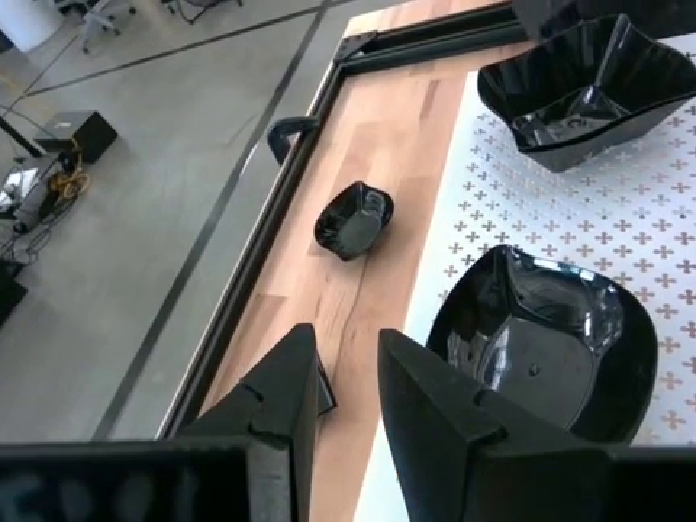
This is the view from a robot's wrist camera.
[request] How much distance lies between the spot at pixel (112,231) and the spot at pixel (586,335), point to point in cm? A rough figure will do.
[reply] 259
[request] Which sits further from the lens, the spot at pixel (473,170) or the spot at pixel (112,231)?
[reply] spot at pixel (112,231)
[request] How far back from the lens is the spot at pixel (596,108) in cm? A rough figure will do.
[reply] 29
[request] Find the real distance, not the image one, between the spot at pixel (155,424) and the spot at pixel (65,242). [cm] A rough figure will do.
[reply] 149
